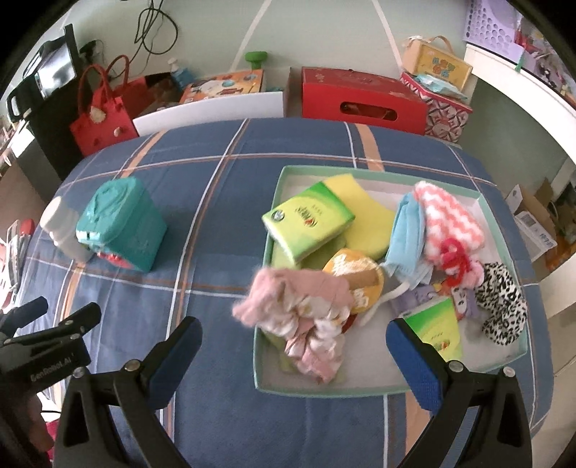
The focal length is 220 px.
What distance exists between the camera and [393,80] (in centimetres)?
49.5

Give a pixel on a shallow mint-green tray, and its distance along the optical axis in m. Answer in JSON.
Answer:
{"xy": [284, 179], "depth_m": 0.246}

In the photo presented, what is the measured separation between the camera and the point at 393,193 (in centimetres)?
25.9

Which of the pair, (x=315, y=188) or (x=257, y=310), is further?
(x=315, y=188)

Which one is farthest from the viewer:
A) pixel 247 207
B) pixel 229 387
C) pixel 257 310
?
pixel 247 207

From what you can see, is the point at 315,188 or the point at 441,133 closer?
the point at 315,188

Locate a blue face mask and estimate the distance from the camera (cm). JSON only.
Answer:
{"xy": [406, 230], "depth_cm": 16.8}

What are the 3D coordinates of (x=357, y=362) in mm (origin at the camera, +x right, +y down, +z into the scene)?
(56, 92, 167)

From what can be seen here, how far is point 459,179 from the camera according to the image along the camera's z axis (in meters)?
0.290

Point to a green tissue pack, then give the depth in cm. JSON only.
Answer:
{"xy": [308, 219], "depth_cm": 17.6}

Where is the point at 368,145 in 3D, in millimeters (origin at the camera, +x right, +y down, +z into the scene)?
(130, -184, 327)

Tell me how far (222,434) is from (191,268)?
0.546 ft

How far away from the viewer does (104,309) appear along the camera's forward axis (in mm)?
187

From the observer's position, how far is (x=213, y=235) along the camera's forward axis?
23.5 cm

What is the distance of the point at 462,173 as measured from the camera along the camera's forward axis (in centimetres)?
30.0

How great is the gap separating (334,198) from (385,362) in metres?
0.150

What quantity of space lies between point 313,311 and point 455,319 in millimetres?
119

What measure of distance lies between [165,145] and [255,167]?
0.229 metres

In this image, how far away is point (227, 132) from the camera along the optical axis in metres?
0.355

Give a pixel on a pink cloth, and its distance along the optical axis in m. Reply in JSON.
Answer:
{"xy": [306, 309], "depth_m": 0.135}

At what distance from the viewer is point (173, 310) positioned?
0.192 metres

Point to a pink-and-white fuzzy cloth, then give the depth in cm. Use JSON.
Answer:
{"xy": [449, 219], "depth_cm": 17.5}

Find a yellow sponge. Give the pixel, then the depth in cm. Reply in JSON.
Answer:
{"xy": [364, 212], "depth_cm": 20.6}
